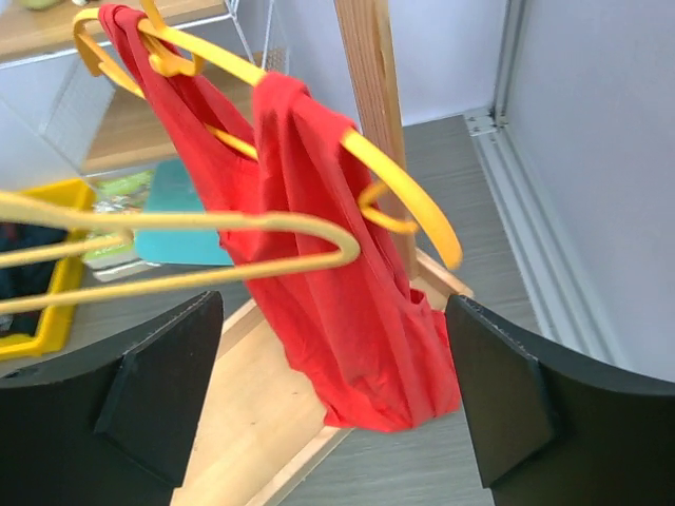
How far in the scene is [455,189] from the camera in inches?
28.83

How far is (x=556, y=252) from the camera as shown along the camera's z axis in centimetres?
65.4

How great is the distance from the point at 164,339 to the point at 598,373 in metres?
0.096

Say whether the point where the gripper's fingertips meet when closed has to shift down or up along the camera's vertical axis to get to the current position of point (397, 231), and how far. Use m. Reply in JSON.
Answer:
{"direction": "up", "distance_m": 0.031}

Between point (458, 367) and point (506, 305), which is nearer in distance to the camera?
point (458, 367)

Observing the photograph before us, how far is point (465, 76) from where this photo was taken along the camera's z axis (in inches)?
30.26

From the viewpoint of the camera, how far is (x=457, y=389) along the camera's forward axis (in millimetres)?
490

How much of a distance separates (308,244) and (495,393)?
188 millimetres

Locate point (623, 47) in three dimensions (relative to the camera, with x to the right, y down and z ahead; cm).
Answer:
(30.8, -22.1, 44.2)

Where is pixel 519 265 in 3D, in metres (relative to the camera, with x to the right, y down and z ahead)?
(0.285, 0.020, 0.650)

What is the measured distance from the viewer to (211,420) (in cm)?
60.2

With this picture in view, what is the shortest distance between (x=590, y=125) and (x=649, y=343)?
11.14 inches

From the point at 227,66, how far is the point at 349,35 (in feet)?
0.499

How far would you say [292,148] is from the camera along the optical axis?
213 mm

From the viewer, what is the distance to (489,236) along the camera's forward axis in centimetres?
67.3

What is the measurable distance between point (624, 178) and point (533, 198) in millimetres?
222

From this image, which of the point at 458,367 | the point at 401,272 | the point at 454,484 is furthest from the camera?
the point at 454,484

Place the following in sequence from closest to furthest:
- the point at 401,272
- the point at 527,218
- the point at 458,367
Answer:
the point at 458,367 < the point at 401,272 < the point at 527,218

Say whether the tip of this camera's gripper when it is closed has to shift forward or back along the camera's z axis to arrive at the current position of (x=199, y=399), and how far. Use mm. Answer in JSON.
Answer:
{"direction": "back", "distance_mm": 21}

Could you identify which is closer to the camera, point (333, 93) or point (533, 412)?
point (533, 412)

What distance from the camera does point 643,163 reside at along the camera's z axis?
0.445 meters

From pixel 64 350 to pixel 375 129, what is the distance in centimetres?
67.3

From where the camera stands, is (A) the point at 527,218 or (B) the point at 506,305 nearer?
(B) the point at 506,305

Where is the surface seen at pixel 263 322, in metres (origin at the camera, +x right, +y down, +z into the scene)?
(-0.122, 0.112, 0.664)

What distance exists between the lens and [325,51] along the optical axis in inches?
27.22

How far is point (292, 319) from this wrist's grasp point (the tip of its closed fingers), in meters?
0.304

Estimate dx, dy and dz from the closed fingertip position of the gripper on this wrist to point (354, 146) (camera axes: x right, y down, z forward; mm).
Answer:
(10, -69, 48)
